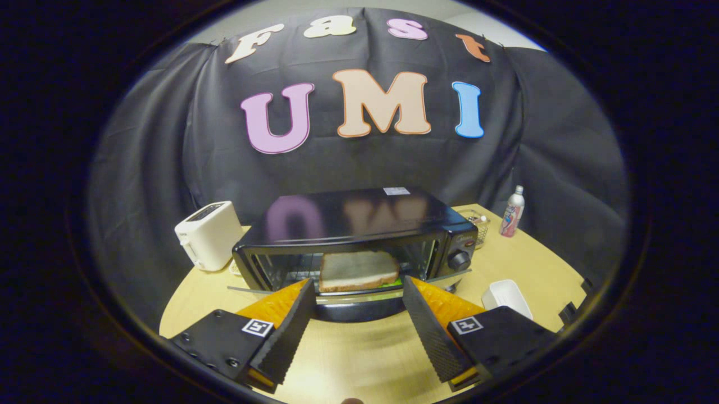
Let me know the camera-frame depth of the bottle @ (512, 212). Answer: approximately 450 millimetres
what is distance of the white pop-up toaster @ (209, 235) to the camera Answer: approximately 327 millimetres
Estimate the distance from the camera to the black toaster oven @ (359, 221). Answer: approximately 238 millimetres
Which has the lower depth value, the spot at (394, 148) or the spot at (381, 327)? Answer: the spot at (381, 327)
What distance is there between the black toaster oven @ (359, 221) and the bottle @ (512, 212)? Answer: approximately 530 millimetres
